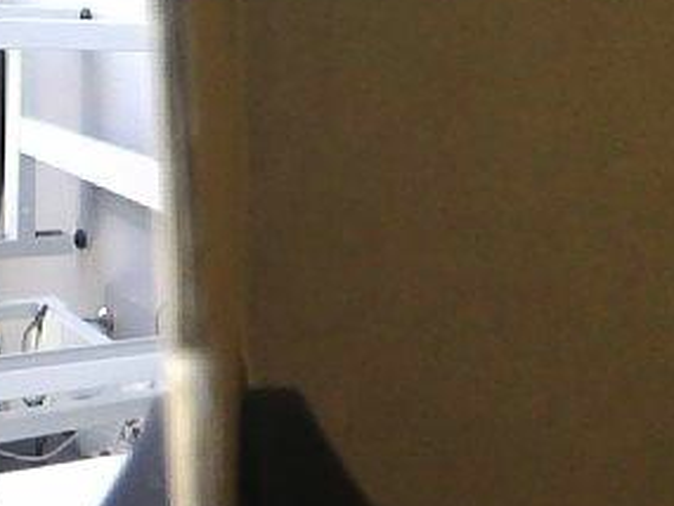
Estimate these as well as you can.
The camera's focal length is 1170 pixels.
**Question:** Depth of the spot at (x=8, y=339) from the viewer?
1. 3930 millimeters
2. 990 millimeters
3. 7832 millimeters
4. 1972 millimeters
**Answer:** 1

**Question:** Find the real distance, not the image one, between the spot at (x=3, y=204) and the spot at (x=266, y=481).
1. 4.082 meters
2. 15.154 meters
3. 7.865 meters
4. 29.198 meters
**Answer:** 1

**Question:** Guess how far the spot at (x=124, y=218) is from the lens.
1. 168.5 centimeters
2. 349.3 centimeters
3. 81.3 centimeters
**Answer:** 2

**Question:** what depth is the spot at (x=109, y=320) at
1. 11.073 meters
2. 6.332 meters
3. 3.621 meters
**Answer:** 3

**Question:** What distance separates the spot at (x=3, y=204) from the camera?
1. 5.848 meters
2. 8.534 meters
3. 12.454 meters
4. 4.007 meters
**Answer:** 4

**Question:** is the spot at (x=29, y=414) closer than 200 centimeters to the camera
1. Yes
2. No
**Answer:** 2

